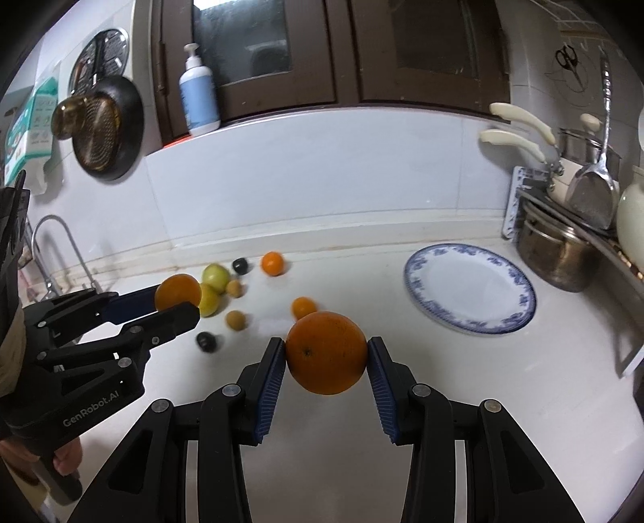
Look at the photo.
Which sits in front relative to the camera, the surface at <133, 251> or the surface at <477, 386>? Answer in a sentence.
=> Between the surface at <477, 386> and the surface at <133, 251>, the nearer to the camera turns out to be the surface at <477, 386>.
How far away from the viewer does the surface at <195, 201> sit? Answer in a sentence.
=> The z-distance from the camera to the surface at <195, 201> is 391 mm.
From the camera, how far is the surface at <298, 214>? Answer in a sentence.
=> The range from the camera to the surface at <298, 214> is 419 mm.
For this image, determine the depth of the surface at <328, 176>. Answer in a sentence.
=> The surface at <328, 176> is at a depth of 382 mm.
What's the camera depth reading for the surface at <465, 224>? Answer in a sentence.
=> The photo places the surface at <465, 224> at a depth of 419 mm.
